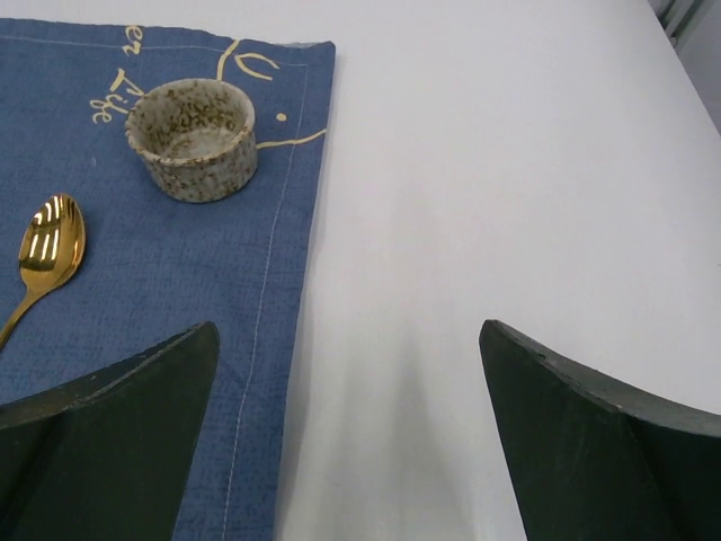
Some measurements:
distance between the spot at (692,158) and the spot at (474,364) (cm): 23.8
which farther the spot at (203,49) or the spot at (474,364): spot at (203,49)
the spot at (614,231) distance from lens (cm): 27.2
